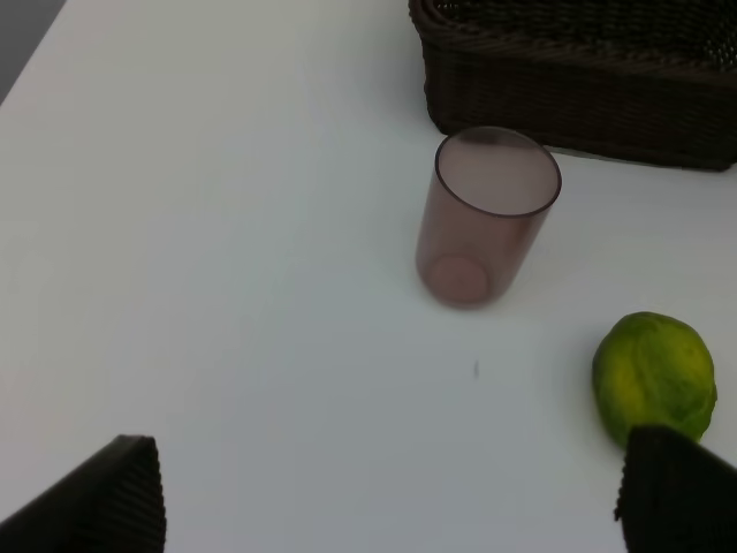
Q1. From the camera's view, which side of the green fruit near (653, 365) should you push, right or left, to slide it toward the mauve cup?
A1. right

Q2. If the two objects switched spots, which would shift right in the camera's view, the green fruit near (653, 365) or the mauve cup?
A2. the mauve cup

